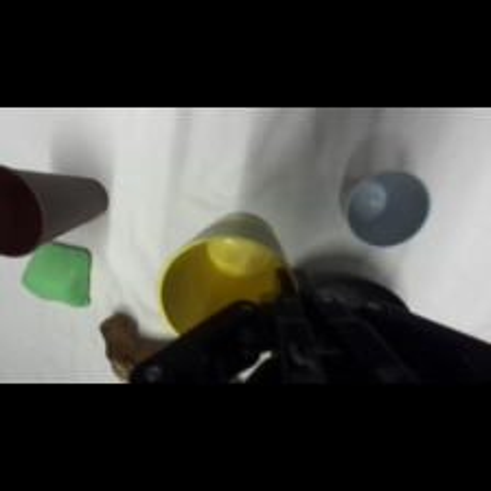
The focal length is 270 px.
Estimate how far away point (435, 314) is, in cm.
36.3
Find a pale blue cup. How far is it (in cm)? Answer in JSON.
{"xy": [386, 207], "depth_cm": 32.1}
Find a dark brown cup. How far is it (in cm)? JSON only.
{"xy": [49, 207], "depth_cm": 26.0}
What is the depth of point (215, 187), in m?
0.353
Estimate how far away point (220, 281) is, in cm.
20.3
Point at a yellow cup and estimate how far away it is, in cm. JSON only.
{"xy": [220, 279], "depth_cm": 20.5}
